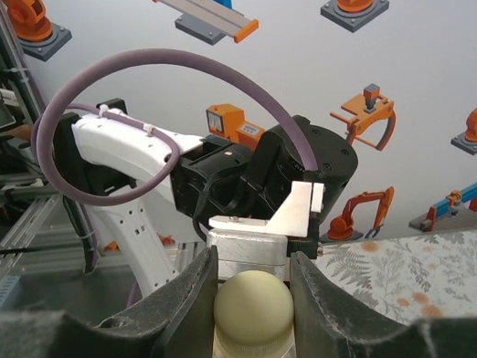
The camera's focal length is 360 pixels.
the pale yellow-green round plastic cap at x=254, y=311 camera range	4.9 inches
